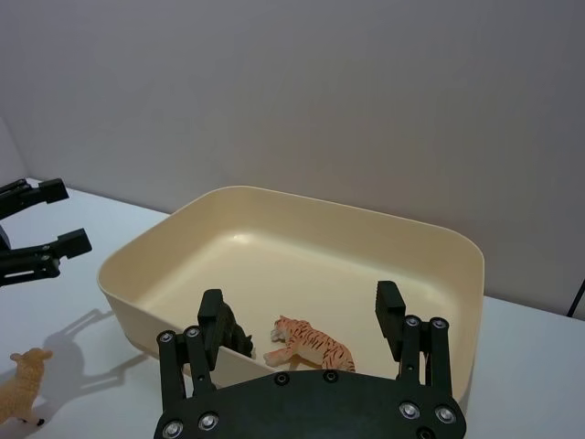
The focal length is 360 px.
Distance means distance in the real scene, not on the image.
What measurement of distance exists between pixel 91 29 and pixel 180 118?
176mm

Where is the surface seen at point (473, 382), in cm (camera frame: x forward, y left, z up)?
(33.5, -16.9, -15.4)

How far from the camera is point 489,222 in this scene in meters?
0.403

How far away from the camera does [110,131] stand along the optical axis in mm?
593

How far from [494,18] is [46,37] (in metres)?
0.617

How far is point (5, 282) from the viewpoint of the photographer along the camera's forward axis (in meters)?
0.255

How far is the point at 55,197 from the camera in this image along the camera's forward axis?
0.319 m

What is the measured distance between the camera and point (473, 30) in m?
0.326

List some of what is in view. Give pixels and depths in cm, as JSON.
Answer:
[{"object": "dark toy", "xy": [239, 337], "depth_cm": 36.2}, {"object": "tiger", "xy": [310, 343], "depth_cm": 34.6}]

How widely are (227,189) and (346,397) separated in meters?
0.440

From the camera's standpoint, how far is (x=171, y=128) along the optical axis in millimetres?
535

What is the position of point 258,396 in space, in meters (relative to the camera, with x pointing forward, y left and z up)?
(0.108, 0.011, -0.053)

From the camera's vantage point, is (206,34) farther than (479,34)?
Yes

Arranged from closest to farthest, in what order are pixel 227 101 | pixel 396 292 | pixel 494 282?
1. pixel 396 292
2. pixel 494 282
3. pixel 227 101

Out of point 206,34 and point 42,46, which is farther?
point 42,46

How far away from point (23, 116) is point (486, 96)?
0.777 m

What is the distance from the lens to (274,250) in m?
0.520

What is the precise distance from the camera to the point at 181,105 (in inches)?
19.92
